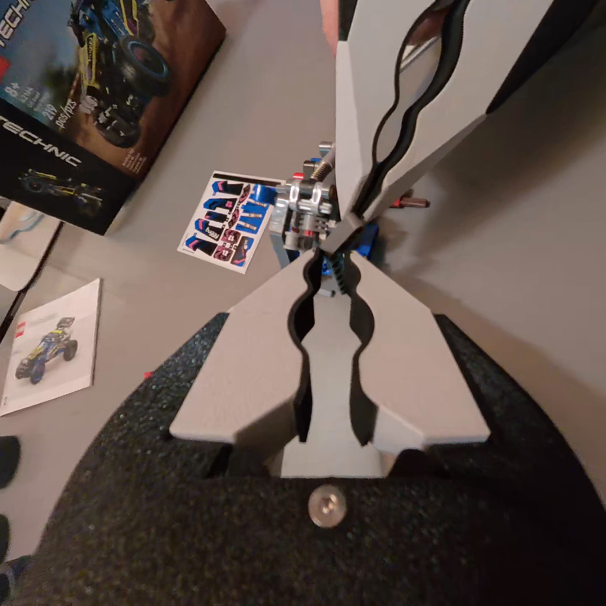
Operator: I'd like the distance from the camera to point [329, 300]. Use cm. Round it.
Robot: It's about 20 cm away.
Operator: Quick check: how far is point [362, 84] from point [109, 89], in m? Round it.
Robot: Best guess: 0.29 m.
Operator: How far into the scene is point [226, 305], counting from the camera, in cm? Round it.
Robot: Maybe 24 cm.
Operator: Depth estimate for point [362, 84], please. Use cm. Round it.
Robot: The depth is 11 cm.
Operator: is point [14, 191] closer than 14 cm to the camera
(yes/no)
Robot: no
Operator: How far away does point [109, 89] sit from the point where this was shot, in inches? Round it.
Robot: 11 in, roughly.
